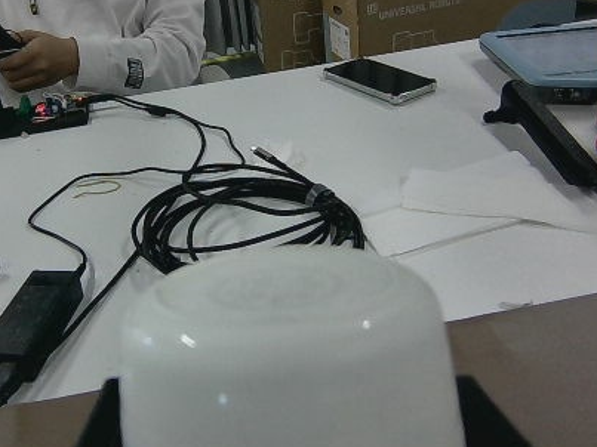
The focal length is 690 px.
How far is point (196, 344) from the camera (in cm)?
10.9
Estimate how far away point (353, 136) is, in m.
0.851
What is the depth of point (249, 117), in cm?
93.8
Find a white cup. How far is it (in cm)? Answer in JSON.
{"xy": [294, 397], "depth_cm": 10.3}
